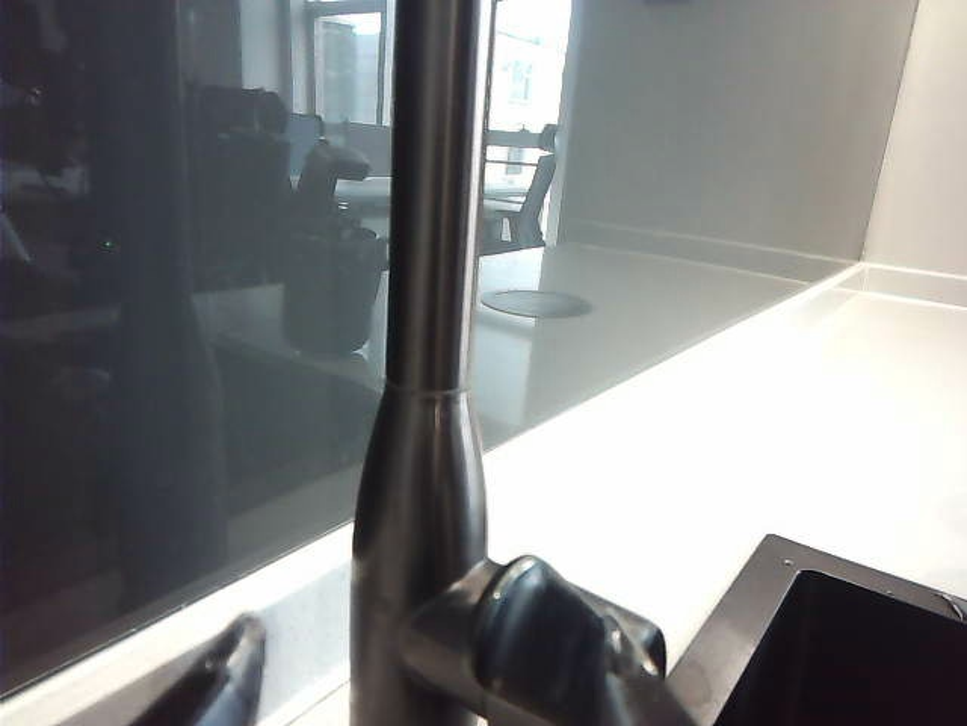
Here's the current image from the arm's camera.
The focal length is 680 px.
According to the wrist camera, the faucet sits relative to the claw's center line at 74 mm down.
The along-axis distance from the fingertips to the faucet works out to 57 mm.
